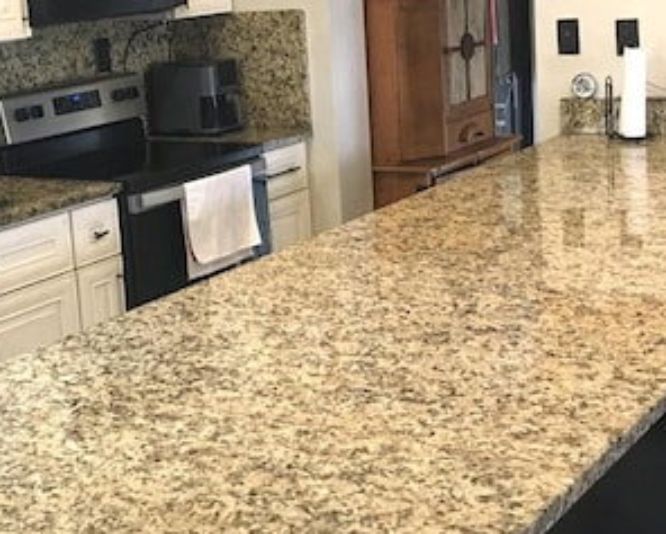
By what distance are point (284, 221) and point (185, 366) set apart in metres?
2.54

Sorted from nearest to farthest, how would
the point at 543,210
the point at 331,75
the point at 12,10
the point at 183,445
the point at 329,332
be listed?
the point at 183,445, the point at 329,332, the point at 543,210, the point at 12,10, the point at 331,75

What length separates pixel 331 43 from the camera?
457 centimetres

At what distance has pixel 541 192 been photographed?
3.22m

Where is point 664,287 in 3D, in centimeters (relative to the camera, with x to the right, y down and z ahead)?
(59, 3, 230)

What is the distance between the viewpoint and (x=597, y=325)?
211 cm

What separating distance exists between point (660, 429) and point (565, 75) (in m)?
1.79

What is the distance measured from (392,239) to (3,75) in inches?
77.4

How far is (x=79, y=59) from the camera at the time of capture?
14.7 feet

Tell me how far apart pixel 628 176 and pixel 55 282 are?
1.64m

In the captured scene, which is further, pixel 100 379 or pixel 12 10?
pixel 12 10

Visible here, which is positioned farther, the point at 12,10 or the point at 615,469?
the point at 12,10

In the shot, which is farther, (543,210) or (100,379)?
(543,210)

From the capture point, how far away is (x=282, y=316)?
7.41 ft

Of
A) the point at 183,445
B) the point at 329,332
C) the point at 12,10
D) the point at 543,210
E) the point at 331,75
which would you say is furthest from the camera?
the point at 331,75

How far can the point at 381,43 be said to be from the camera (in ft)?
16.0

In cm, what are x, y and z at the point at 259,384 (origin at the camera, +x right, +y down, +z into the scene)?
(-11, 18, 191)

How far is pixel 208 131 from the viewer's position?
460 centimetres

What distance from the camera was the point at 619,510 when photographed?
242 cm

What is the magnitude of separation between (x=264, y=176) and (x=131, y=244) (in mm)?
675

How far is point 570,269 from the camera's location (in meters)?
2.46

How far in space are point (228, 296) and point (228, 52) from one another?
2.55 m

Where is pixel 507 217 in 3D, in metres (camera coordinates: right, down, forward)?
(0.40, -0.12, 2.95)
